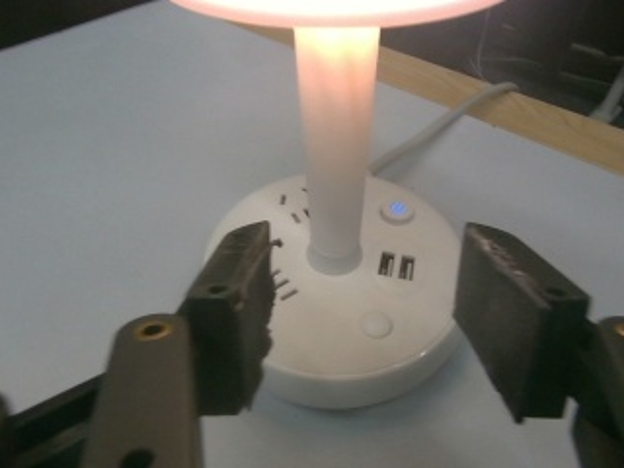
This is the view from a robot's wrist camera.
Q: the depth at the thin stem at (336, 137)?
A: ~12.9 cm.
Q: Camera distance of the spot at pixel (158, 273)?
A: ~21.7 cm.
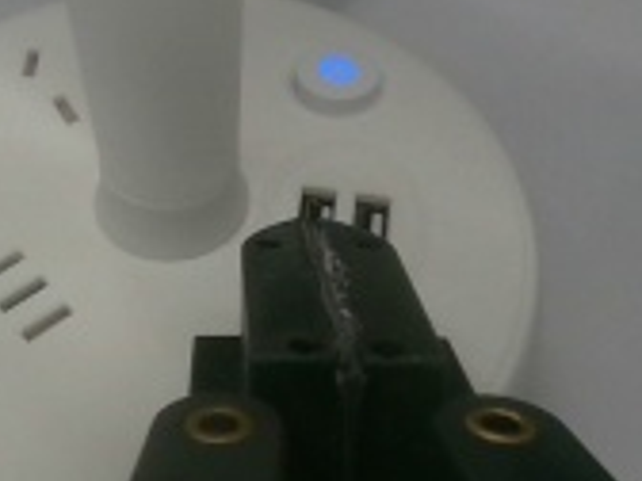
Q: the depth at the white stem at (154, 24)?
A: ~9.4 cm.
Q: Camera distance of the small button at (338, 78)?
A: ~14.9 cm.
